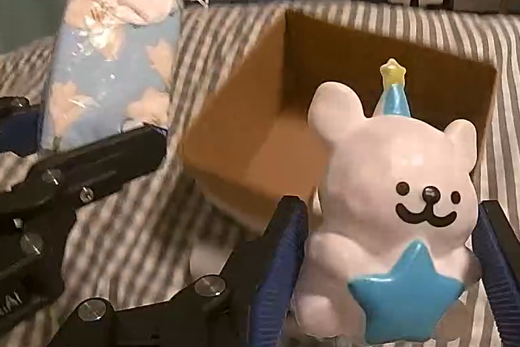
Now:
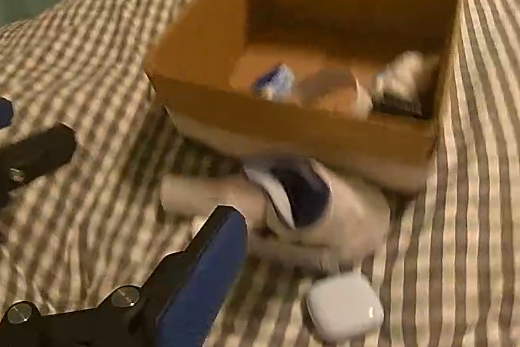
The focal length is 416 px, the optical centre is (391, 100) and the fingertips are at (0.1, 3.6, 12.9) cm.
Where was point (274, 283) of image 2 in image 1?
out of view
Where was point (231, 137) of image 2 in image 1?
[254, 218]
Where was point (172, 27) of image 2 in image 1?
[204, 106]
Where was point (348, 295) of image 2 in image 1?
out of view
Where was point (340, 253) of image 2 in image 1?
[354, 333]
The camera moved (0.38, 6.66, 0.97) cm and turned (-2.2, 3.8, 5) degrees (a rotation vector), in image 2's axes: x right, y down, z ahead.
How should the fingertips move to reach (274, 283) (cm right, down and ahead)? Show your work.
In image 1: out of view, so can't triangulate
Depth ≈ 27.8 cm
Right of the camera ≈ -8.7 cm
Down from the camera ≈ 13.5 cm
From the fingertips = (right, down, depth) - fingertips = (-8.7, 13.5, 27.8) - (0.1, 3.6, 12.9) = (-8.8, 9.9, 14.9) cm
Would closing now pinch that exact spot? no
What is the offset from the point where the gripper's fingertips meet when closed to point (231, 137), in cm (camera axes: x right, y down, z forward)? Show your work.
In image 1: (254, 218)
Lens distortion: too large to triangulate
Depth ≈ 29.7 cm
Right of the camera ≈ -12.1 cm
Down from the camera ≈ 2.8 cm
From the fingertips = (right, down, depth) - fingertips = (-12.1, 2.8, 29.7) - (0.1, 3.6, 12.9) = (-12.2, -0.8, 16.8) cm
Would closing now pinch that exact spot? no
